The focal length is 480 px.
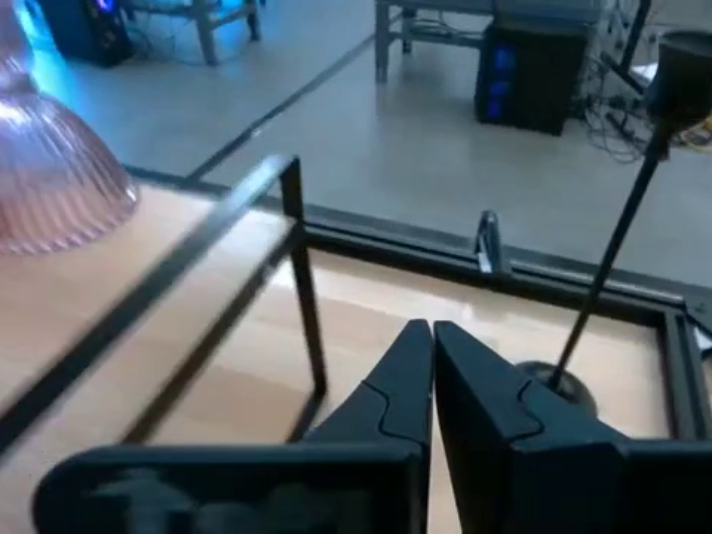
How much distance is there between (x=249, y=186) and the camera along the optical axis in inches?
7.53

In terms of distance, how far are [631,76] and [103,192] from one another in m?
2.989

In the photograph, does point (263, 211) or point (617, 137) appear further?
point (617, 137)

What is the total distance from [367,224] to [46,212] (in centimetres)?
167.4

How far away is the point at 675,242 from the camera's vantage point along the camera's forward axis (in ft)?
5.434

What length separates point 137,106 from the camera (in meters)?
2.833

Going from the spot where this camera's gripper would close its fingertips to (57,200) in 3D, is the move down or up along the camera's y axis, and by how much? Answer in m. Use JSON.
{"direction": "up", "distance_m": 0.047}

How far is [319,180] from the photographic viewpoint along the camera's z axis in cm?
214.5

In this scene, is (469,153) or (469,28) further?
(469,28)

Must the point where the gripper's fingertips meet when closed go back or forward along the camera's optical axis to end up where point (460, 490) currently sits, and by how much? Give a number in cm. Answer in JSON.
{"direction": "back", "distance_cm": 2.5}

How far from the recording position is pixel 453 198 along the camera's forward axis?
6.456 ft

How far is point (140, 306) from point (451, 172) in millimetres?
2077

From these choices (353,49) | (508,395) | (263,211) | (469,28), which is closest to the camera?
(508,395)

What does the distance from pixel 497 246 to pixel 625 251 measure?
151.0 centimetres

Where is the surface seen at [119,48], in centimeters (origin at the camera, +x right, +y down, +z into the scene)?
(-159.0, -148.1, 336.0)

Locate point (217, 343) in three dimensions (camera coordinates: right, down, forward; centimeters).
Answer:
(-5.1, 2.8, 18.3)

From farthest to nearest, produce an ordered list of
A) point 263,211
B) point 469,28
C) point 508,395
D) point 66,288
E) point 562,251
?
point 469,28 > point 562,251 > point 263,211 > point 66,288 > point 508,395

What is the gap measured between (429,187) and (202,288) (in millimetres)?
1916

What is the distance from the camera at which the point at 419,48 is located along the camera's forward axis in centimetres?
336.2

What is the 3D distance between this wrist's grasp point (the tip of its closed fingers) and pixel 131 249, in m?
0.156

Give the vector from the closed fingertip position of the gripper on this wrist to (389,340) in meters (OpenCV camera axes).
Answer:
(0.006, 0.037, 0.255)

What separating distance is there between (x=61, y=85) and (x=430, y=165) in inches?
96.11

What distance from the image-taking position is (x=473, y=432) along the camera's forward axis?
0.074m

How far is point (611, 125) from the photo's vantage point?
2.391 meters

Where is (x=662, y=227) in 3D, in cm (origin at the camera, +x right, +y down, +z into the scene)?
(116.6, -15.0, 172.7)

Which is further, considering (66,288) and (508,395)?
(66,288)

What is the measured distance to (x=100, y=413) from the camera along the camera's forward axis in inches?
5.98
